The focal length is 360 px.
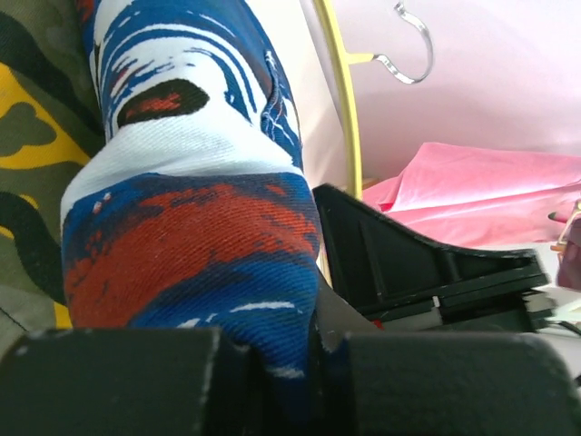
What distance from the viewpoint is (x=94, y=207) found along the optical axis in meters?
0.096

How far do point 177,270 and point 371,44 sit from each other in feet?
2.117

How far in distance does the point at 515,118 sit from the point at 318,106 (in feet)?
1.133

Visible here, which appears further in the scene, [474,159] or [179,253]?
[474,159]

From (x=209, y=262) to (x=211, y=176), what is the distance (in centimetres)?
2.7

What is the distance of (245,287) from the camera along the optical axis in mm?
76

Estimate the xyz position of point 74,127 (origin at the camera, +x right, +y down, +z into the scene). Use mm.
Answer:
(-101, -41, 166)

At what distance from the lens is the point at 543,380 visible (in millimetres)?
31

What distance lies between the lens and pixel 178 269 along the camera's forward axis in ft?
0.263

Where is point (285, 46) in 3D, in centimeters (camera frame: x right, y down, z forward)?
(-0.7, -26.8, 55.9)

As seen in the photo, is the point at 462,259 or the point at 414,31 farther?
the point at 414,31

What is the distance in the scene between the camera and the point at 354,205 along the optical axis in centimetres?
20.3

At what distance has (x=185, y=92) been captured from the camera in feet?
0.352

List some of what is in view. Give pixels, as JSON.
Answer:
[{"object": "pale yellow hanger", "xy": [341, 100]}]

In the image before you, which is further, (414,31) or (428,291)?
(414,31)

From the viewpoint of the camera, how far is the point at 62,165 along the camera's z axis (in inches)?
6.31

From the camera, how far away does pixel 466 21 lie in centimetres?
53.9

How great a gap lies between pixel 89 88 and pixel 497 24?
1.920 ft
